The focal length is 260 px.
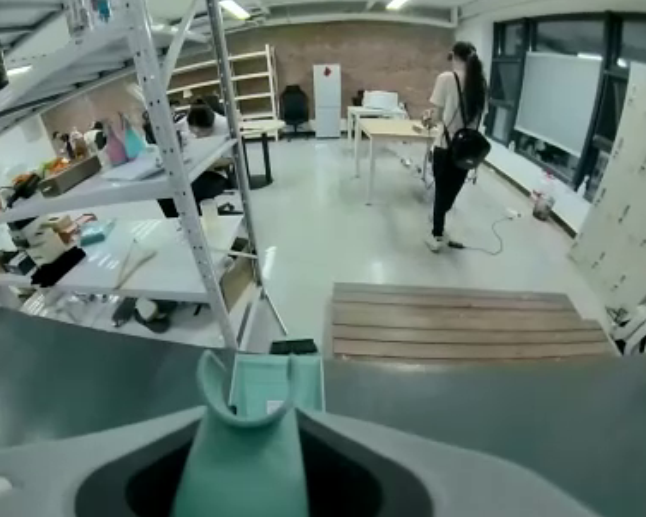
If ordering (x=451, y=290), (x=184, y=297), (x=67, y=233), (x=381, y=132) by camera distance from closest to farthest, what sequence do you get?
(x=184, y=297)
(x=67, y=233)
(x=451, y=290)
(x=381, y=132)

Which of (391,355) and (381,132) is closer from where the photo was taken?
(391,355)

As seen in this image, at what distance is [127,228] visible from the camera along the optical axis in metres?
1.218

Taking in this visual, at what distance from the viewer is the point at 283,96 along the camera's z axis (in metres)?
4.810

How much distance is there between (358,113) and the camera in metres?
3.867

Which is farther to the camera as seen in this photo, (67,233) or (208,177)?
(208,177)

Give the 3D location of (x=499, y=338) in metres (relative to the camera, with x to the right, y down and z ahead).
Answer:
(0.974, 0.404, 1.303)

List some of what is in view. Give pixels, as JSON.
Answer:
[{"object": "pan", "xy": [278, 386]}]

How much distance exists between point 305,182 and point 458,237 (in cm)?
190.2

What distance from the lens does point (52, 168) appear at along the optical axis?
2.850ft

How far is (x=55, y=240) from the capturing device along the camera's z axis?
3.032ft

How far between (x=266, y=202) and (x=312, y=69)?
365.5 cm

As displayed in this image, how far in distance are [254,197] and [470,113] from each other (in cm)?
226.8

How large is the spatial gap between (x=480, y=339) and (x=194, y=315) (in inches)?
61.05

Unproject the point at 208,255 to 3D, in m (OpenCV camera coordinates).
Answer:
(-0.354, -0.012, 0.751)

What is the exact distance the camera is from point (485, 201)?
308.7cm

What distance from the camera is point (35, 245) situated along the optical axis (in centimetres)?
85.0

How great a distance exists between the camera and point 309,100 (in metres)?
5.016
